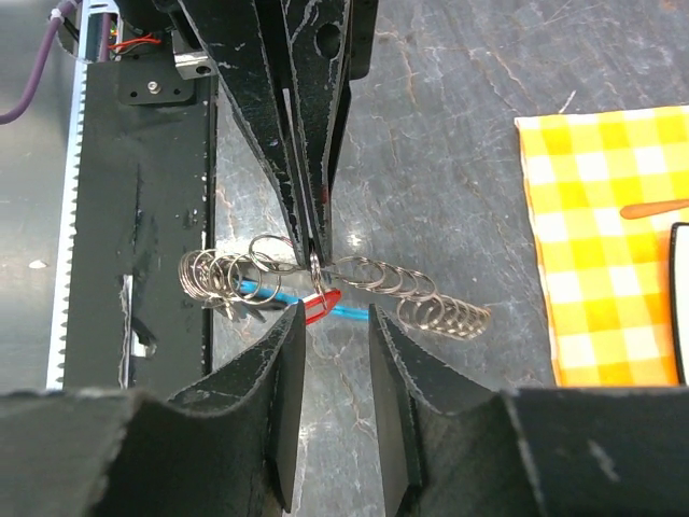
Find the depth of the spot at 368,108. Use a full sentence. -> Looking through the camera, the spot at 368,108 is about 38.5 cm away.
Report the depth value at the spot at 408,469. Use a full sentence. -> The spot at 408,469 appears at a camera distance of 6.6 cm.
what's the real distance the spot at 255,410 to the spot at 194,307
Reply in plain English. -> Straight-line distance, the spot at 255,410 to the spot at 194,307: 30.0 cm.
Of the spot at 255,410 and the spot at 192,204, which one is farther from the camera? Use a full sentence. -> Of the pair the spot at 192,204 and the spot at 255,410, the one farther out is the spot at 192,204.
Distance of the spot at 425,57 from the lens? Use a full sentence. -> Measured from the camera, the spot at 425,57 is 39.5 cm away.
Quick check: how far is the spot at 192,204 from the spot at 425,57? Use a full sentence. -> The distance of the spot at 192,204 from the spot at 425,57 is about 25.5 cm.
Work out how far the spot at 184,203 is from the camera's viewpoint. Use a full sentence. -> The z-distance from the camera to the spot at 184,203 is 36.6 cm.
